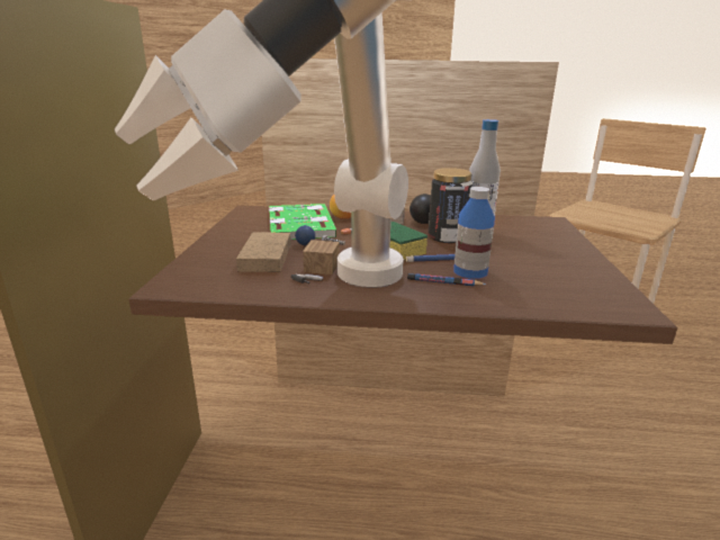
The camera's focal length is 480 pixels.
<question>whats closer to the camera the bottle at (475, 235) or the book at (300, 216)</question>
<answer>The bottle.</answer>
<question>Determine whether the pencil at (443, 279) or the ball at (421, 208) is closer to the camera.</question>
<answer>The pencil.</answer>
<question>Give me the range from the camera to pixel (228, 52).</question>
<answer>33.8 cm.</answer>
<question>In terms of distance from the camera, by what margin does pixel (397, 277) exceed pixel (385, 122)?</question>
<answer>10.5 cm.</answer>
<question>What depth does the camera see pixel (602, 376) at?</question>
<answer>182.4 cm.</answer>
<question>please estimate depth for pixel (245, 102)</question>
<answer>31.0 cm.</answer>
